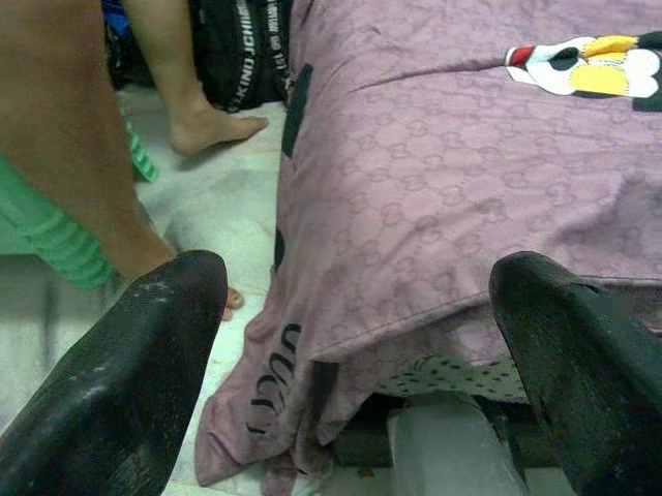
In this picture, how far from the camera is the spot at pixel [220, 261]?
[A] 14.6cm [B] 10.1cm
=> B
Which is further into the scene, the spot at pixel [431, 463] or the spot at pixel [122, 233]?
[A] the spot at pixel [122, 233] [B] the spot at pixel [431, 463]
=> A
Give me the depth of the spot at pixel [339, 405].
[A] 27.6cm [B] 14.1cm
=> A
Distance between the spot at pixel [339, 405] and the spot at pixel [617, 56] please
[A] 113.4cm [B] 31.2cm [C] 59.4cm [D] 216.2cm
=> B
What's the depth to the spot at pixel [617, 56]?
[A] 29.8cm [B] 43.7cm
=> A
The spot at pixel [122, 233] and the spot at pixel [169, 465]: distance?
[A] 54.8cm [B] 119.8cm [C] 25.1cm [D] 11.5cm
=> A
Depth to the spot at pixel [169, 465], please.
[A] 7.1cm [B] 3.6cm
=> A
